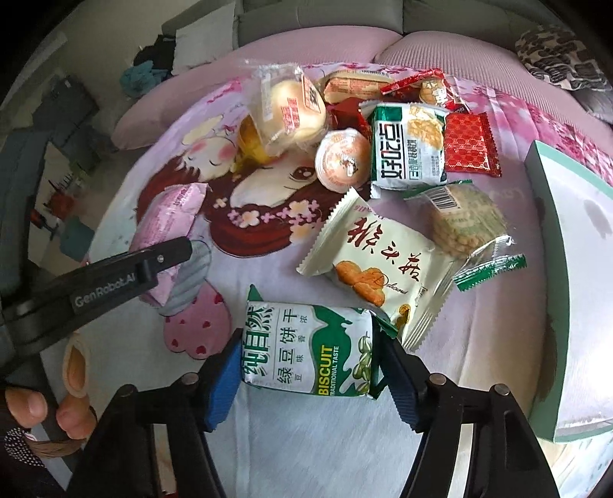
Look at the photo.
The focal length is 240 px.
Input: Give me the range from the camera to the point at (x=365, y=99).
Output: The camera is 0.196 m from the point at (x=365, y=99).
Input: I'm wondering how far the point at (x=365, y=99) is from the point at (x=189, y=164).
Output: That's roughly 0.211 m.
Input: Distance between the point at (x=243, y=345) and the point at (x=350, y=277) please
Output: It's about 0.063 m.
